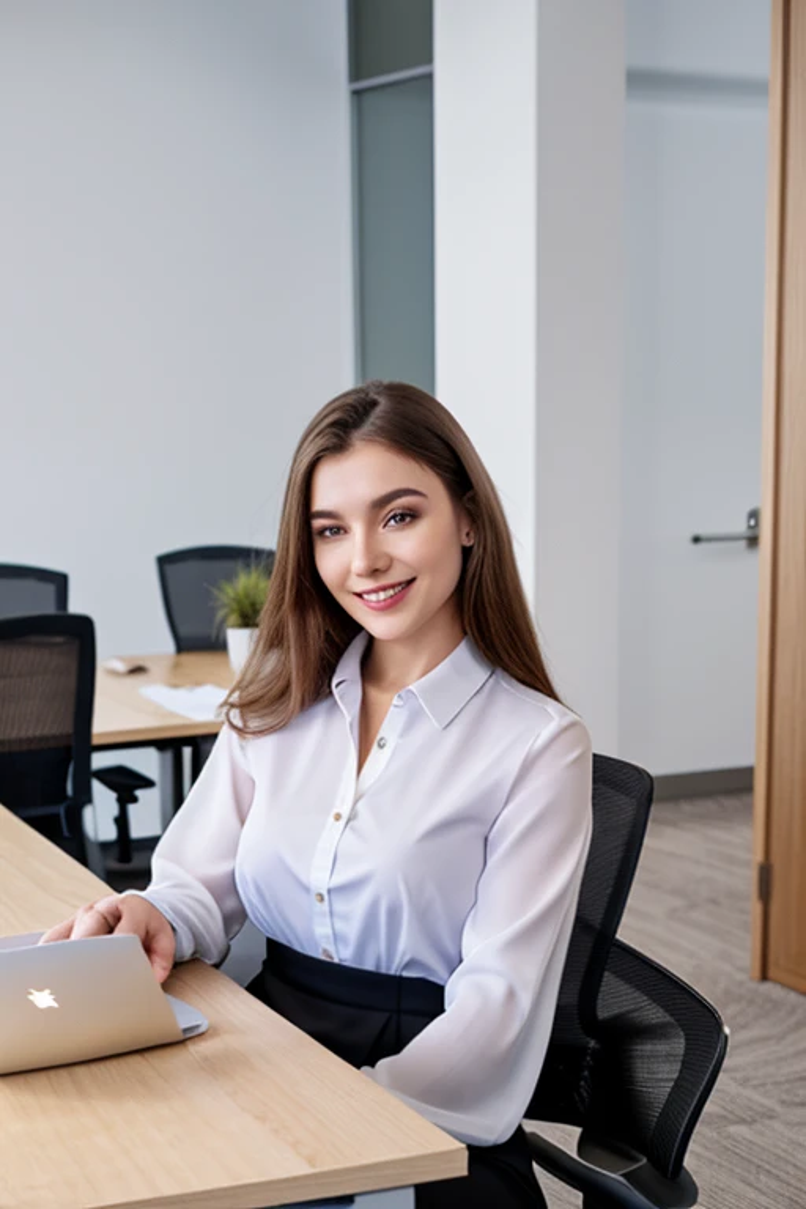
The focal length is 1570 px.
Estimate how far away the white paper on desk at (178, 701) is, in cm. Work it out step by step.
Edge pixels: (139, 693), (227, 693)
Physical size: about 22.9 cm
Apparent size = 227 - 139 = 88 px
Depth = focal length * physical size / apparent size = 1570 * 22.9 / 88 = 408.6 cm
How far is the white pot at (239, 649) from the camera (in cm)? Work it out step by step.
Edge pixels: (237, 627), (237, 677)
Physical size: about 13.5 cm
Apparent size = 677 - 627 = 50 px
Depth = focal length * physical size / apparent size = 1570 * 13.5 / 50 = 423.9 cm
